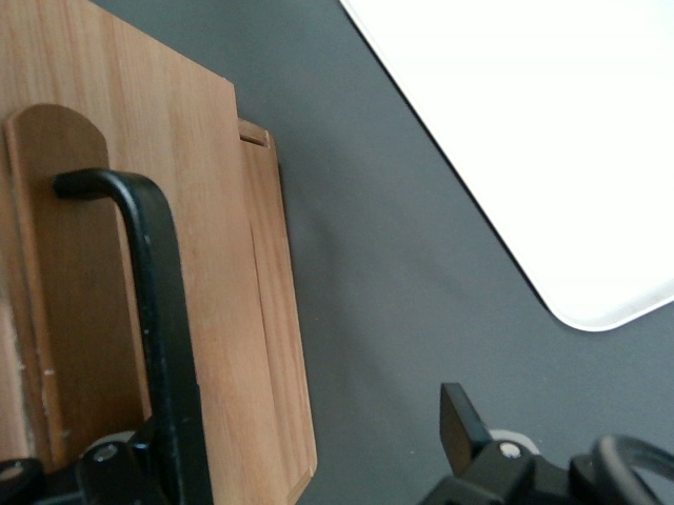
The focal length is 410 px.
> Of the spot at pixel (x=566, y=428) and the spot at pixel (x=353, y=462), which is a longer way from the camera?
the spot at pixel (x=353, y=462)
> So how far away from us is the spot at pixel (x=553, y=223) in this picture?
32.3 cm
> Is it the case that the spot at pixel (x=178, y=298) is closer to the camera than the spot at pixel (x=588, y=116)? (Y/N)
Y
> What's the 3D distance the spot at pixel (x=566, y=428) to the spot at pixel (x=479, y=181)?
21.9 cm
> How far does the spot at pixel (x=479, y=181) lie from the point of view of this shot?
33.7 cm
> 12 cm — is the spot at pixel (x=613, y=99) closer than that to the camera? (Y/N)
N
